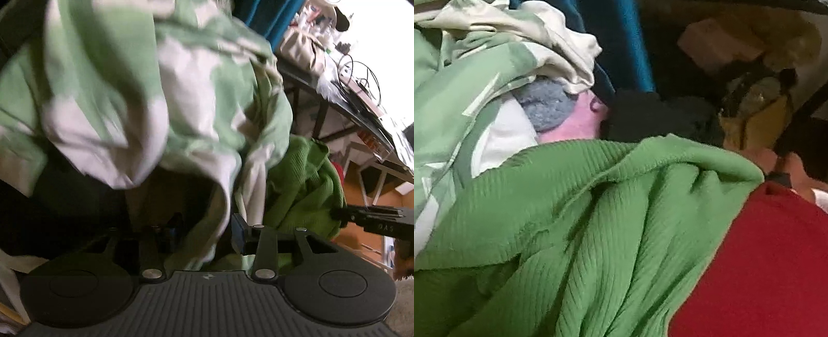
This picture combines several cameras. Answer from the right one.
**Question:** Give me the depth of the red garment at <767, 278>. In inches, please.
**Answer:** Roughly 7.6 in.

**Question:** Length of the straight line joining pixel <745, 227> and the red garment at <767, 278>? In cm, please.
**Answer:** That's roughly 2.7 cm.

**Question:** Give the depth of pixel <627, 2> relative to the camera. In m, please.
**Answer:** Pixel <627, 2> sits about 0.424 m away.

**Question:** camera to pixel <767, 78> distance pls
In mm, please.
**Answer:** I'd say 734 mm.

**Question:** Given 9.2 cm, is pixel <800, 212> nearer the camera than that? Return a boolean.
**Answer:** False

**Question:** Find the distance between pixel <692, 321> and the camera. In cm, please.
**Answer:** I'd estimate 17.3 cm.

